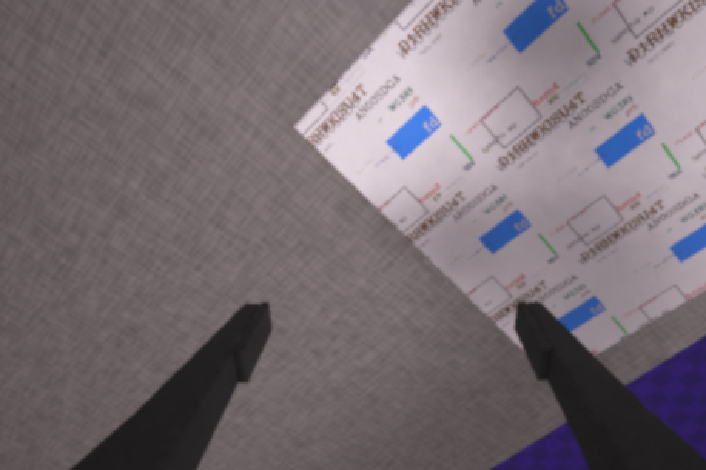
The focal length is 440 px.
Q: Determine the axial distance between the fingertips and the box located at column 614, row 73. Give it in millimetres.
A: 58 millimetres
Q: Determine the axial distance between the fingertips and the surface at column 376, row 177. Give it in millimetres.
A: 66 millimetres
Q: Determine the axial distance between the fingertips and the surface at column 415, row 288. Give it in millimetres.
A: 130 millimetres
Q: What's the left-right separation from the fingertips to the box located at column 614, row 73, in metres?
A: right: 0.075 metres
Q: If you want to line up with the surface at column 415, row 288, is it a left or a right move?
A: right
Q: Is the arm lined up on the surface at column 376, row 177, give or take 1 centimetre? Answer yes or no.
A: no
